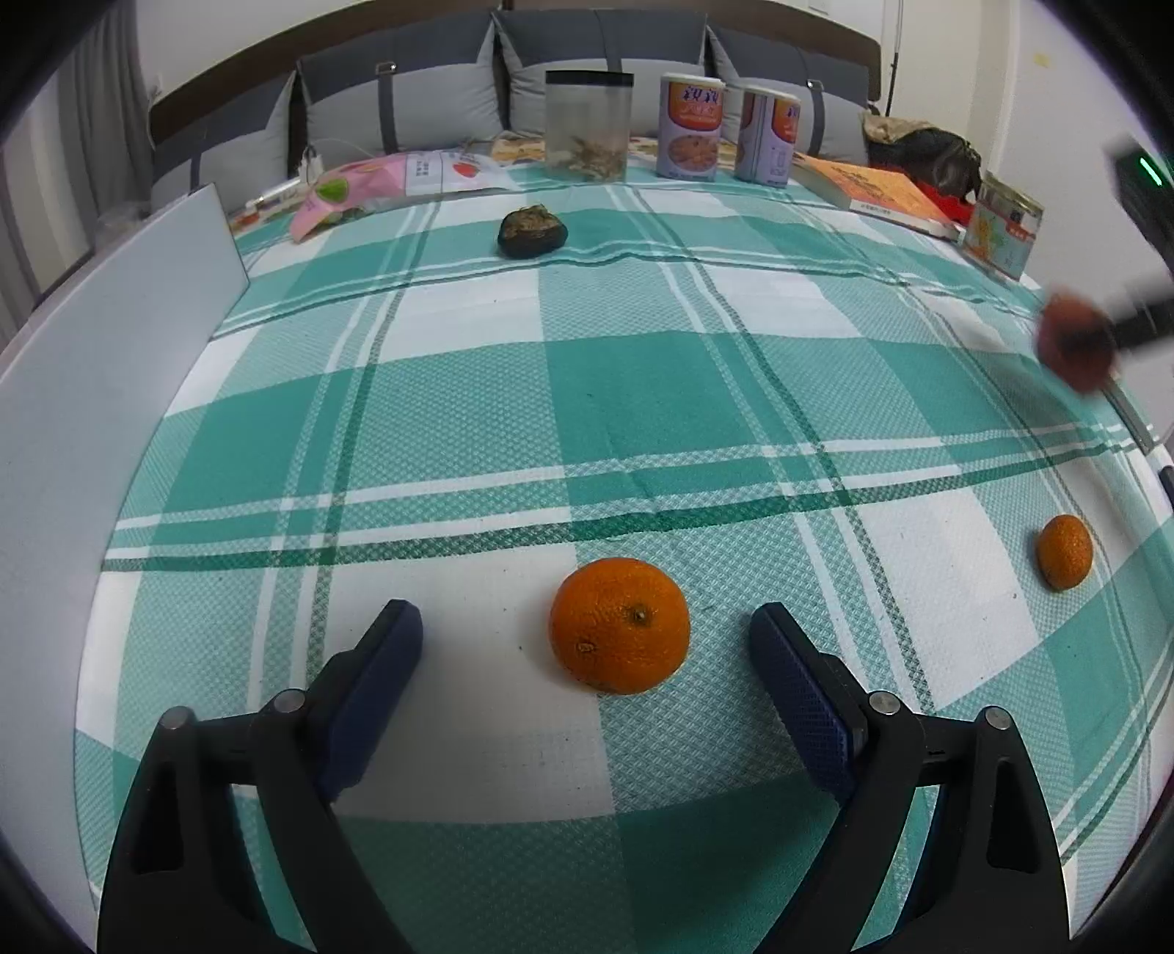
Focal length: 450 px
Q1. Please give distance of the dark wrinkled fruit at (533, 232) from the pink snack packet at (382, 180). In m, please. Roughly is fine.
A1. It's about 0.21m.

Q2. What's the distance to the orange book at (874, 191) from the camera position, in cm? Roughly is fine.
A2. Around 37cm.

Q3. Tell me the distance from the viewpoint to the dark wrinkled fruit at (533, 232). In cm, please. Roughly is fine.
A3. Depth: 23cm.

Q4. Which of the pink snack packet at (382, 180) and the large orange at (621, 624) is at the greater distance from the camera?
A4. I'd go with the pink snack packet.

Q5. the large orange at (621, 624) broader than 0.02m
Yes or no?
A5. yes

